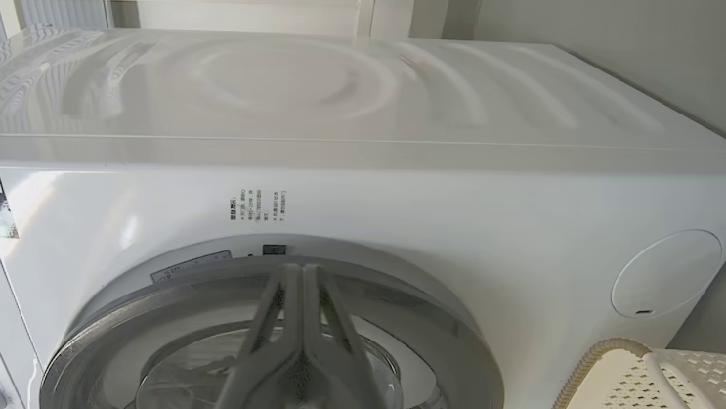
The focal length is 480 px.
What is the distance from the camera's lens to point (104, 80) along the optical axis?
1.441 ft

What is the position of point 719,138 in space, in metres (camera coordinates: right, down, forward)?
(0.308, -0.058, 0.454)

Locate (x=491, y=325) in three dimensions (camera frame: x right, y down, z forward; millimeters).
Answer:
(116, 110, 457)

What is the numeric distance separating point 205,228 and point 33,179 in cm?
13.0

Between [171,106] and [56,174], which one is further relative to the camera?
[171,106]

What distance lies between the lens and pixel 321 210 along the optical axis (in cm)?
36.4

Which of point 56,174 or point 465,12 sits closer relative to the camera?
point 56,174

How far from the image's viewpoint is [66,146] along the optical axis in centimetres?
33.2

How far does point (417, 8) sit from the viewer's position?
1064 millimetres

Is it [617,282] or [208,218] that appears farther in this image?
[617,282]

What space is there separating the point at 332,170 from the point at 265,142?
0.204 feet

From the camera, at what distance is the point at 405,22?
108.4 cm

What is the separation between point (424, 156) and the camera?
375 mm

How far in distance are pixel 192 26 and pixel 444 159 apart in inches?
33.28

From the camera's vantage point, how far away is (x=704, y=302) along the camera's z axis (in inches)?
19.75

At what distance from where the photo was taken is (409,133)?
1.336 feet

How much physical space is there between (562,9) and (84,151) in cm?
67.5

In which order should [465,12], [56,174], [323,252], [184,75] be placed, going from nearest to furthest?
[56,174], [323,252], [184,75], [465,12]

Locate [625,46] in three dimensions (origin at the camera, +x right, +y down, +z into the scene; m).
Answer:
(0.310, -0.188, 0.608)

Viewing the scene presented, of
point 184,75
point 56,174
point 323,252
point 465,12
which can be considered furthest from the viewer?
point 465,12

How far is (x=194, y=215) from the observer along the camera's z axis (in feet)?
1.154

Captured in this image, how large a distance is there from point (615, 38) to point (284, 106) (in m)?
0.439

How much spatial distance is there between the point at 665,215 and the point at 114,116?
45.5cm
